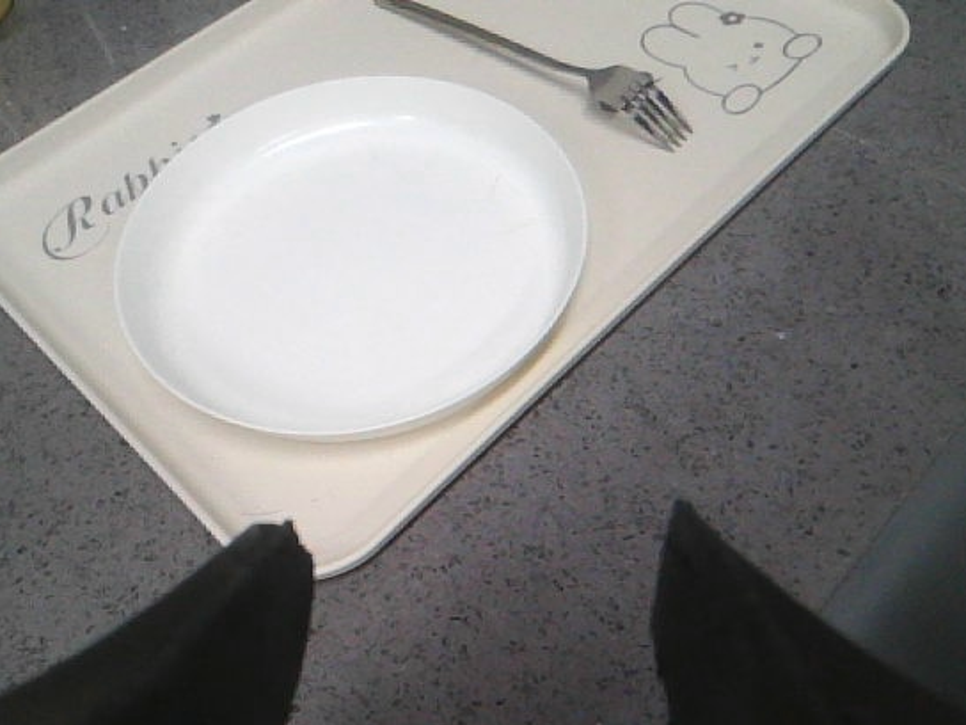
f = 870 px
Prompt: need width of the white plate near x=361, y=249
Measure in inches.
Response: 7.2

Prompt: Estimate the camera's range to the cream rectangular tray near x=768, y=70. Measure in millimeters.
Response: 401

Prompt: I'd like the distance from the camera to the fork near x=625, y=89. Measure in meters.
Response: 0.383

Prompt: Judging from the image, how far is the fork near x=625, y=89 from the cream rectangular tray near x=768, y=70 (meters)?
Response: 0.071

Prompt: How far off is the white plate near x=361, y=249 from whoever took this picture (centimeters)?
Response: 35.9

